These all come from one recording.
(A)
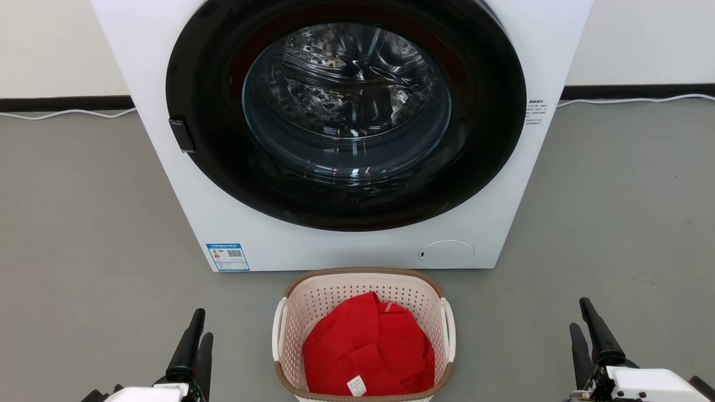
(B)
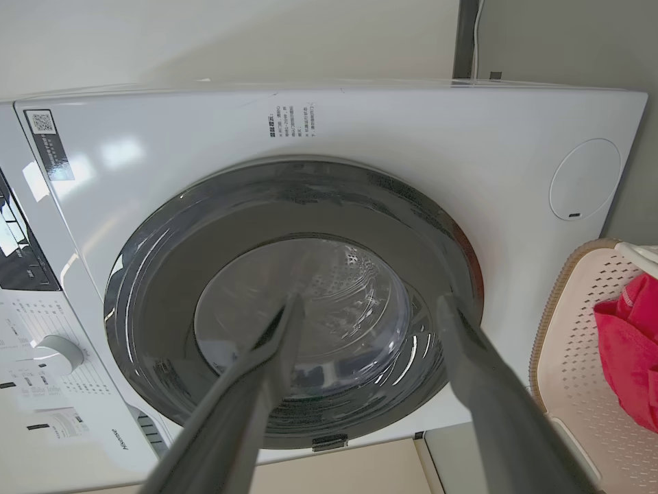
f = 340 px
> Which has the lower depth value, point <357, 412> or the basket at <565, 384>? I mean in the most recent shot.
The basket at <565, 384>
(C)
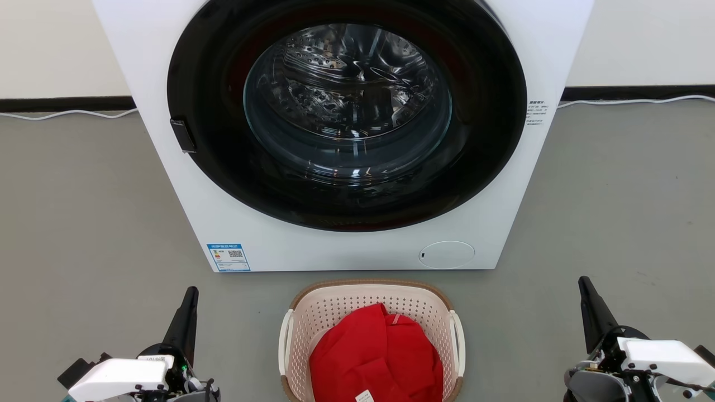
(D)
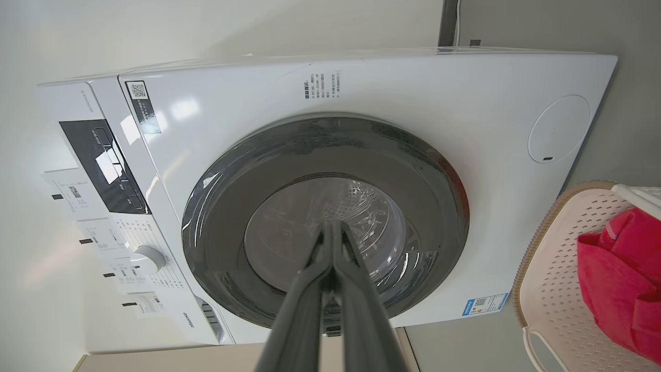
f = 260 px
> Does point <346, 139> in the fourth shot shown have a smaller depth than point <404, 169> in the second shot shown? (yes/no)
Yes
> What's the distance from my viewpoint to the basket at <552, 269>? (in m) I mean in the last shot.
0.376 metres
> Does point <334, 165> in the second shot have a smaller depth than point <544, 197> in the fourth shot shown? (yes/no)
Yes
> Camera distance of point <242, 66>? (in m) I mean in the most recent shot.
0.305 metres
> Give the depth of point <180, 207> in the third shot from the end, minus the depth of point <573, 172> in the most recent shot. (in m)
-0.057 metres
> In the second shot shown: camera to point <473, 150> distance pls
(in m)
0.360 metres
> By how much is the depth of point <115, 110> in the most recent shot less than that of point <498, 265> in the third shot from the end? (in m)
0.114 metres
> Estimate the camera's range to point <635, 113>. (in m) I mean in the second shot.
0.347 metres
